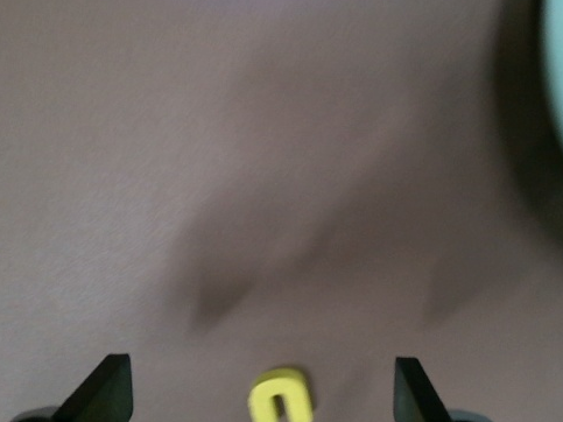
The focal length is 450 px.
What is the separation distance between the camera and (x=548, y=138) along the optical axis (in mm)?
171

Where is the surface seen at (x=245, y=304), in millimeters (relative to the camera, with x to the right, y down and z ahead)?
(-15, 38, 186)

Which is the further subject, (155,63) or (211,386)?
(211,386)

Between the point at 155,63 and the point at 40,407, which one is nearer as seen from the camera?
the point at 155,63

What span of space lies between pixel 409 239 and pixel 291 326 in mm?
60

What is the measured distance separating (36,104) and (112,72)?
0.03 m

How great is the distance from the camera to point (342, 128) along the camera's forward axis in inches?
6.84

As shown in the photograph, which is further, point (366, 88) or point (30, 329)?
point (30, 329)

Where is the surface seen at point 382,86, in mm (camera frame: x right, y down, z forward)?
(39, -48, 171)

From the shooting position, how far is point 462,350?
0.613 feet

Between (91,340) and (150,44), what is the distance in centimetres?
12.3

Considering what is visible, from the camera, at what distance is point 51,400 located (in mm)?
196

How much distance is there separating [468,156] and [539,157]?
2.8 cm

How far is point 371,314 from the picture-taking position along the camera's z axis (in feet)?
0.61

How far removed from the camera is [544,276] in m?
0.18

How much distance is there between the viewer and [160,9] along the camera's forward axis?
169mm

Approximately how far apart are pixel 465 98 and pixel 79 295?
17.3 cm

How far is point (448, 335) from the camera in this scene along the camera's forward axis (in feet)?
0.61

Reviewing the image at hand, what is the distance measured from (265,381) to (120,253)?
7.8cm

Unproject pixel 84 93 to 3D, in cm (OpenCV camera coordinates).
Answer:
(-7.6, -4.5, 17.5)

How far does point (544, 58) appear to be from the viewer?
0.17 metres
